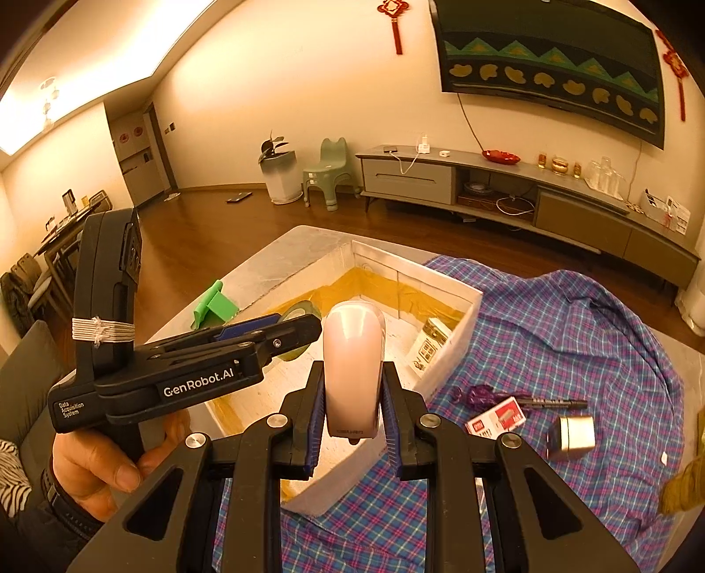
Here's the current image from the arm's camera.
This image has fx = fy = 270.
**Question:** Let me know whether the pink stapler exceeds 40 millimetres in width. Write 1 for yes and 0 for no.
**Answer:** 0

**Question:** At what distance from the camera does the plaid cloth appear (mm)? Roughly is fine.
**Answer:** It's 395 millimetres away.

**Question:** Tell me the distance between the small carton at (x=430, y=344) and the plaid cloth at (x=551, y=318). (in mm) Roughly is fine.
**Answer:** Around 269 millimetres.

